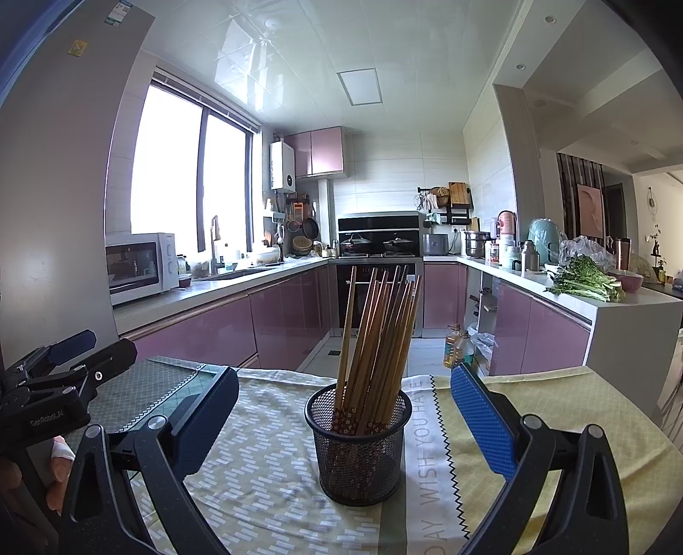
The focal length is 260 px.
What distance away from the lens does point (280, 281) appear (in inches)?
62.36

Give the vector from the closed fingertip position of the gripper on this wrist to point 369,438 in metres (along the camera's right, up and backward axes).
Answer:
(0.018, -0.065, -0.037)

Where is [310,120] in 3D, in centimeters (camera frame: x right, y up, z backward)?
(-34.5, 184.2, -229.5)

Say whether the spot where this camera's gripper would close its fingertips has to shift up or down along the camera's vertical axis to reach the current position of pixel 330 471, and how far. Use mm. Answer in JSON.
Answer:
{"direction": "down", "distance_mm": 118}

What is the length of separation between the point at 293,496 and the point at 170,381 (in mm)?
352

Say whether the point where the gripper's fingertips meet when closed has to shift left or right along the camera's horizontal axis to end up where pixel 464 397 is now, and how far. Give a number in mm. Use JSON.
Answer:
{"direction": "right", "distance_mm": 50}

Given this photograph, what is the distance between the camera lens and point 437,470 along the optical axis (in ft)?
0.715

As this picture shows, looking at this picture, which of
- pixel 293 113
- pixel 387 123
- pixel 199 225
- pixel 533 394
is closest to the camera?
pixel 533 394

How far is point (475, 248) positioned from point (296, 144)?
7.233ft

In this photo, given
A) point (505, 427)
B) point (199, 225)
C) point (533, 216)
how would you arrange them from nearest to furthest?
1. point (505, 427)
2. point (533, 216)
3. point (199, 225)

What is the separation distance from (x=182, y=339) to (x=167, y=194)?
1.177 m

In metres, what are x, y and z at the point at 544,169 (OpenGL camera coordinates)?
(2.275, 1.431, -2.054)

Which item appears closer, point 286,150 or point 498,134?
point 498,134

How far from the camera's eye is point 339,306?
259.8 cm

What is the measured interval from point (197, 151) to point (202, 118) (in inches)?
12.16

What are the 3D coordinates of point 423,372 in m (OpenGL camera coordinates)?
(0.601, -0.572, -1.835)

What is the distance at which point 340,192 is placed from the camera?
2.900 metres

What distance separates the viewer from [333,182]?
288.8 centimetres

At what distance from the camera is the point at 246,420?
321mm

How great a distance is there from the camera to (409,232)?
2641 millimetres

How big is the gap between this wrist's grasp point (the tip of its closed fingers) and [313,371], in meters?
1.930

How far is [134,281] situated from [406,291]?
977mm

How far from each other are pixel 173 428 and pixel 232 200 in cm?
245.2

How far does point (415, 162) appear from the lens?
2.639 metres

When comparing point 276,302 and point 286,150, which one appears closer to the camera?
point 276,302

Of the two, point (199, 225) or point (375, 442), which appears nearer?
point (375, 442)

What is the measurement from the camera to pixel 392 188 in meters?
2.763
